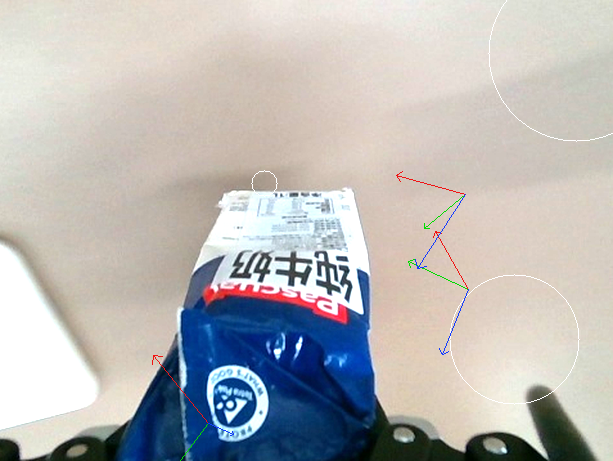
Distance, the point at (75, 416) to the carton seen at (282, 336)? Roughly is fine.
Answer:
55cm
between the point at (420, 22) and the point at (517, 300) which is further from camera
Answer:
the point at (517, 300)
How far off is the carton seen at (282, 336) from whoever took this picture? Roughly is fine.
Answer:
13cm
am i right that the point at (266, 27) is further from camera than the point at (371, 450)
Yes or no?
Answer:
yes
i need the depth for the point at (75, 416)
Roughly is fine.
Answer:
58cm
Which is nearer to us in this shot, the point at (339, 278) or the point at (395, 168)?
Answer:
the point at (339, 278)
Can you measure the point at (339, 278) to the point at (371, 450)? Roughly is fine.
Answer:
7cm
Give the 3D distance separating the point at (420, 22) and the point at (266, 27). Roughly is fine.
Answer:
12cm
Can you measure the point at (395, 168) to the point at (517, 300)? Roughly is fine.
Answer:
19cm
